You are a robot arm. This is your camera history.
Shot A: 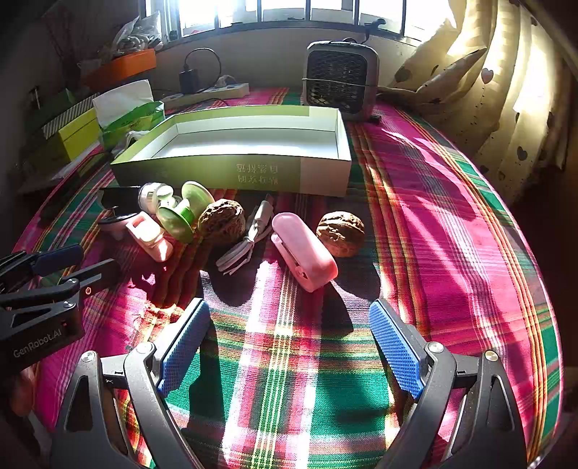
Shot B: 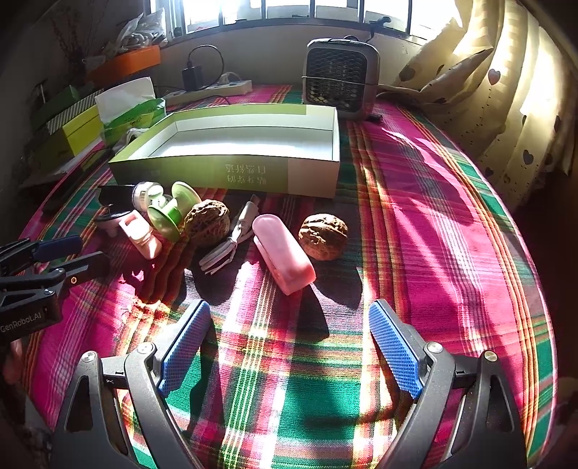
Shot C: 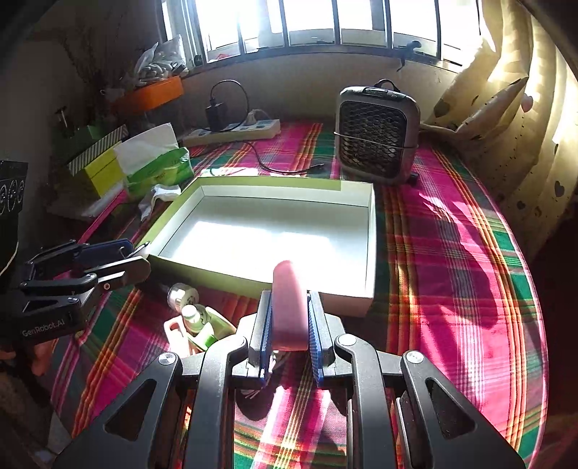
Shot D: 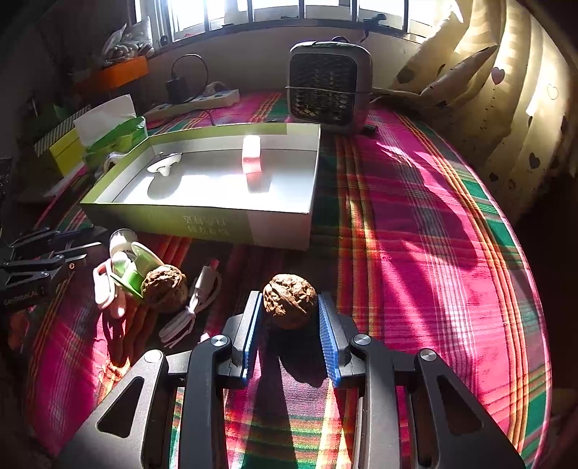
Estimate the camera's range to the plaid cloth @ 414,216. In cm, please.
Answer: About 17.4 centimeters.
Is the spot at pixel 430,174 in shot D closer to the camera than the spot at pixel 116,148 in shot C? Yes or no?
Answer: Yes.
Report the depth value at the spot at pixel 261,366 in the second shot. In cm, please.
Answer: About 9.9 centimeters.
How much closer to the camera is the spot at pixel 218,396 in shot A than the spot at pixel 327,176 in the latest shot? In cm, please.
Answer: 12.7 centimeters.
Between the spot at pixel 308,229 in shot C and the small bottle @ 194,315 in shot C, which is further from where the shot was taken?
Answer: The spot at pixel 308,229 in shot C.
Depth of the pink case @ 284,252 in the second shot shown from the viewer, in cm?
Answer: About 11.8 centimeters.
